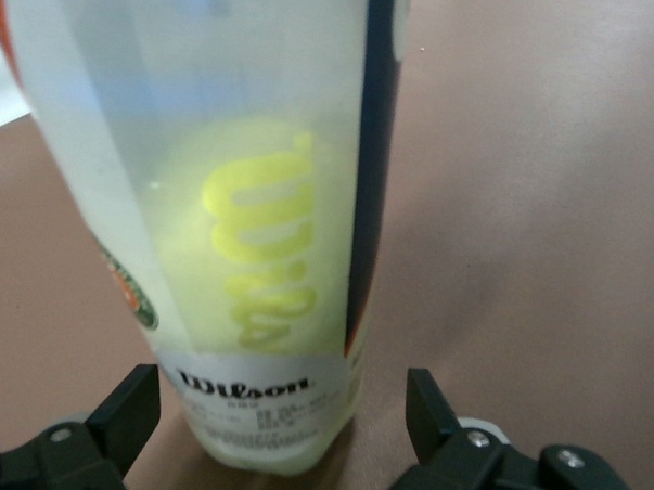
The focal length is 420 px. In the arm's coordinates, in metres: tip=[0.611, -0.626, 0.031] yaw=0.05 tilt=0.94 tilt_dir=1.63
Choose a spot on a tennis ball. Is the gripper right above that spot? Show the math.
Tennis ball: pixel (253, 241)
Spot straight below the gripper: (288, 429)
Gap right in the image ~ 0.003 m
Gap up in the image ~ -0.024 m, after correcting for the viewing angle (in raw pixels, the point is above the landing spot)
Image right, in the arm's axes = (cos(yaw), sin(yaw)) = (cos(0.05), sin(0.05)) = (0.999, 0.050)
Image up, in the arm's axes = (-sin(yaw), cos(yaw)) = (-0.050, 0.999)
Move = gap right * image right + gap up * image up = 0.003 * (0.999, 0.050) + (-0.024) * (-0.050, 0.999) = (0.004, -0.024) m
New position = tip + move = (0.611, -0.626) + (0.004, -0.024) = (0.615, -0.650) m
Distance to move = sqrt(0.004**2 + (-0.024)**2) = 0.024 m
Lined up (within 0.02 m)? 0.024 >= 0.02, so no
